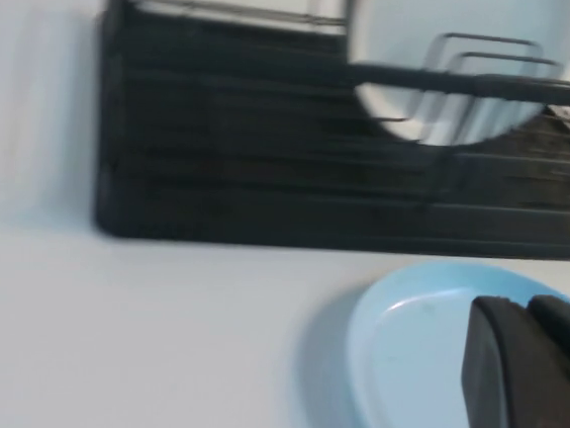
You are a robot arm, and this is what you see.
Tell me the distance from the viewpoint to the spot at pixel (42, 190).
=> About 42.2 cm
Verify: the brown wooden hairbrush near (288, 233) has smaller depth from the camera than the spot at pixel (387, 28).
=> Not found
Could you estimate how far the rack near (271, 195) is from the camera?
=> About 41.6 cm
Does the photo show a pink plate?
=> No
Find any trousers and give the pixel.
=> Not in the image
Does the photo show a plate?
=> Yes
